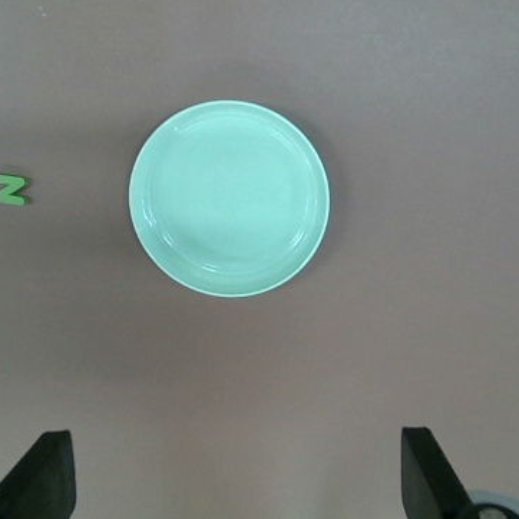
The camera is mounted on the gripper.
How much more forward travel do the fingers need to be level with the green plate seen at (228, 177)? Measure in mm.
412 mm.
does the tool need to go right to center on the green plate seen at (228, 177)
No.
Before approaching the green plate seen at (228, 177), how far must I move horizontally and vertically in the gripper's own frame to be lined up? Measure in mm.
32 mm left and 72 mm up.
